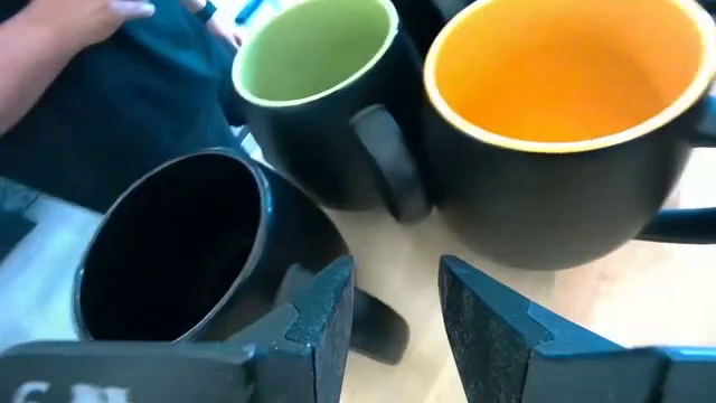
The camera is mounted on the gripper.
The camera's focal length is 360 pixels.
The yellow-lined mug at (567,80) is positioned to the gripper's right.
The sideways correction needed to align the end effector with the black mug at (327,65) is 3.0 centimetres left.
For the fingertips to be even with the black mug at (327,65), the arm must advance 12.3 centimetres.
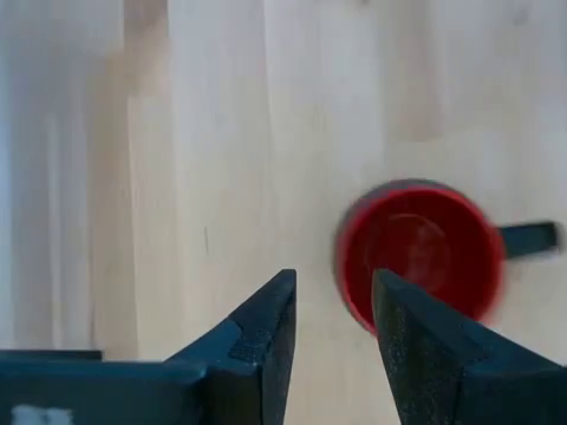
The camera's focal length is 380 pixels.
The handle at (532,237) is positioned to the gripper's right.
For the fingertips to be even with the handle at (532,237), the arm must advance 16.7 centimetres.
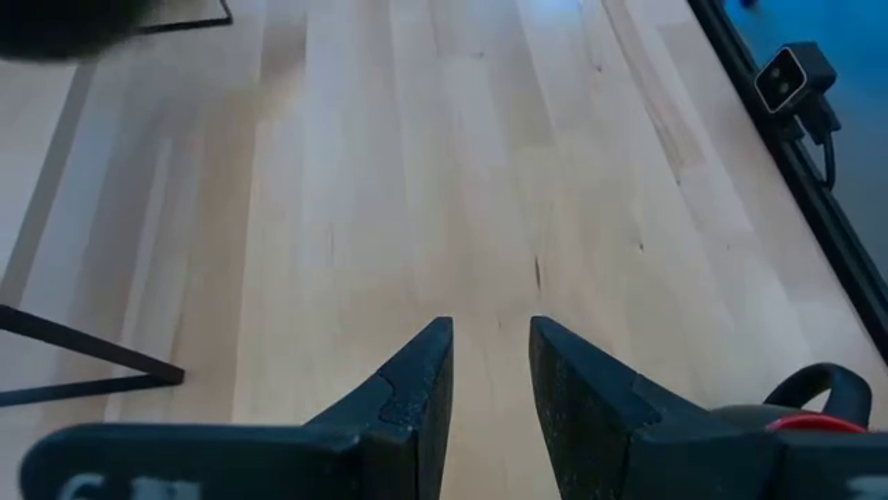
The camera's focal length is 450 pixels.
The handle at (824,377) is positioned to the gripper's right.
For the fingertips to be even with the handle at (824,377), the arm must advance 11.6 centimetres.
